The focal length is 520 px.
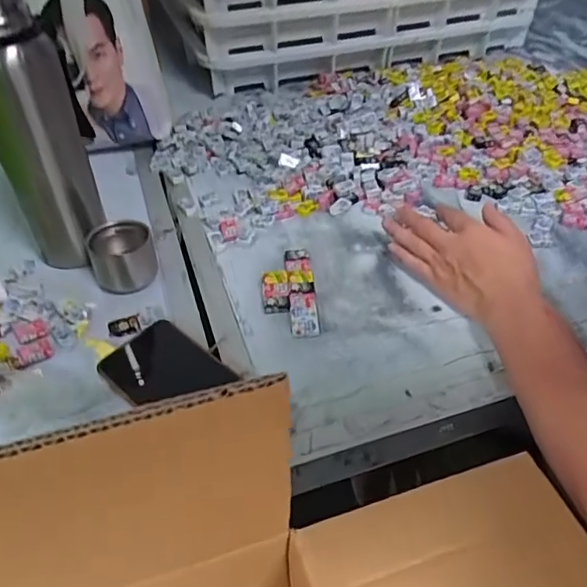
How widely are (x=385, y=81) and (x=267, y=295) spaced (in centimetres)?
48.1

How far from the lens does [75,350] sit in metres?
0.469

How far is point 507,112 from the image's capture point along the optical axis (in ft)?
2.512

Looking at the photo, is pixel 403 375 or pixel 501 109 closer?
pixel 403 375

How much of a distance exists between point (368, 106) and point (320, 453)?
523mm

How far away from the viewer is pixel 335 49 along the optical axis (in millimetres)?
867

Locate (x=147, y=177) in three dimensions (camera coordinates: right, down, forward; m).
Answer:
(-0.185, -0.146, 0.659)

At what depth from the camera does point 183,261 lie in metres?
0.566

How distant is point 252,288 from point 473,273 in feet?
0.710

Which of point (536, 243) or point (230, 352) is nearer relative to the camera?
point (230, 352)

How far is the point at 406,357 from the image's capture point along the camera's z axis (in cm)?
47.7

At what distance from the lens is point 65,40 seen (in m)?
0.580

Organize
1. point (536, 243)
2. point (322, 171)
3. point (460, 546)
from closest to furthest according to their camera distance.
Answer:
point (460, 546), point (536, 243), point (322, 171)

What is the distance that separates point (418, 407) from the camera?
17.29 inches

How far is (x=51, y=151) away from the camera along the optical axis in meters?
0.480

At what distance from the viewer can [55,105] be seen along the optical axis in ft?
1.490

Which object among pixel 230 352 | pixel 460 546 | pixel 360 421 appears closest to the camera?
pixel 460 546

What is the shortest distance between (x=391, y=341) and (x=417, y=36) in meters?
0.650

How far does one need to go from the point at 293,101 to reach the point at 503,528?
0.707 m

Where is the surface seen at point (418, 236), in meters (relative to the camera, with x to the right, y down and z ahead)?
(0.129, -0.059, 0.543)

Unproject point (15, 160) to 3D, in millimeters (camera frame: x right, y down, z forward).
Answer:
(-260, -124, 489)

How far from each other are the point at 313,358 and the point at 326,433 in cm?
7.6

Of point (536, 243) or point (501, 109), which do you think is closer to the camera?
point (536, 243)
